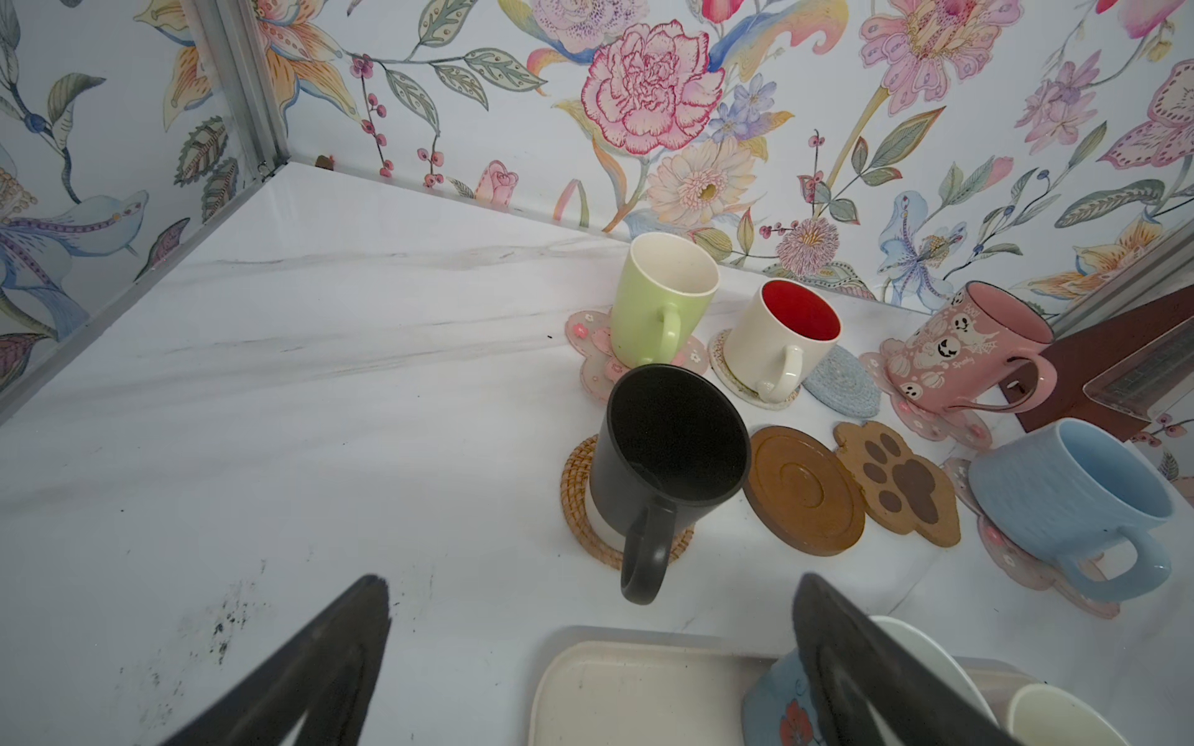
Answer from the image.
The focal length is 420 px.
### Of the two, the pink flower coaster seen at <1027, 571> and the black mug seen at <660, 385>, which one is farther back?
the pink flower coaster

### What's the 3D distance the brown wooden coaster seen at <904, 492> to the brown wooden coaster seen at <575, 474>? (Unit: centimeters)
approximately 31.4 centimeters

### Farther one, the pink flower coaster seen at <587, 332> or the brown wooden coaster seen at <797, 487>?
the pink flower coaster

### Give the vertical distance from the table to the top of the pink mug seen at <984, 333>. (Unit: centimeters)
approximately 11.9 centimeters

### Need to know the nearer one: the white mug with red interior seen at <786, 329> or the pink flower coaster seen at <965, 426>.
the white mug with red interior

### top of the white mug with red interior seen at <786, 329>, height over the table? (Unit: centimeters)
approximately 8.8 centimeters

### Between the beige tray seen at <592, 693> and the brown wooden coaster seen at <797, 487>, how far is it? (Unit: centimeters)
approximately 22.9 centimeters

